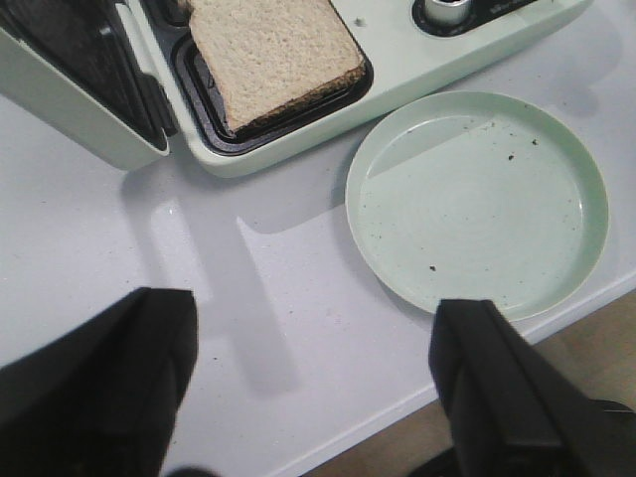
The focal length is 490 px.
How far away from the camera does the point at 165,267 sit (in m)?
0.380

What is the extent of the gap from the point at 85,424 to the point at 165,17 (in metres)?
0.392

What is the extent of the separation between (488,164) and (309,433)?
0.777ft

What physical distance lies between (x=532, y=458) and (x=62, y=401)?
6.9cm

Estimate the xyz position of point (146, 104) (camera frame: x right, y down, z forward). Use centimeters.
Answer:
(-11.3, -7.3, 32.0)

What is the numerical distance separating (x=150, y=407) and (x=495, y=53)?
37.1 cm

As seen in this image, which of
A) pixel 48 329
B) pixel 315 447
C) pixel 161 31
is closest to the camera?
pixel 315 447

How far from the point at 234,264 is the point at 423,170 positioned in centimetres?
16.6

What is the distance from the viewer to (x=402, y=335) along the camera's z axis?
0.344 metres

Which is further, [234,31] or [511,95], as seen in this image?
[511,95]

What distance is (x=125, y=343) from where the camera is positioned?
9.1 centimetres

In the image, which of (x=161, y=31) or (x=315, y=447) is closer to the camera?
(x=315, y=447)

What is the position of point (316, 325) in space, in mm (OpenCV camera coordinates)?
(-2, 79, 353)

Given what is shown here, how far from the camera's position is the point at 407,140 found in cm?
39.5

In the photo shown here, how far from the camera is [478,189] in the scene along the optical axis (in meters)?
0.373

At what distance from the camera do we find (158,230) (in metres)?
0.393

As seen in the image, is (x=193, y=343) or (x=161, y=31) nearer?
(x=193, y=343)

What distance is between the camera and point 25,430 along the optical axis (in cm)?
6.4

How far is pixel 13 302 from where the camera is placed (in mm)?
381

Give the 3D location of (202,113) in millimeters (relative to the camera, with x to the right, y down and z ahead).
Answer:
(-87, -76, 363)

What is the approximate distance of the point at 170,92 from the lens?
37.0 cm

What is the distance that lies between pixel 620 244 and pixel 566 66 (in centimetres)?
16.0

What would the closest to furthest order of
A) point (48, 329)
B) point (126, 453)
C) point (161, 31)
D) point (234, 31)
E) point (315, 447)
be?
point (126, 453) → point (315, 447) → point (234, 31) → point (48, 329) → point (161, 31)
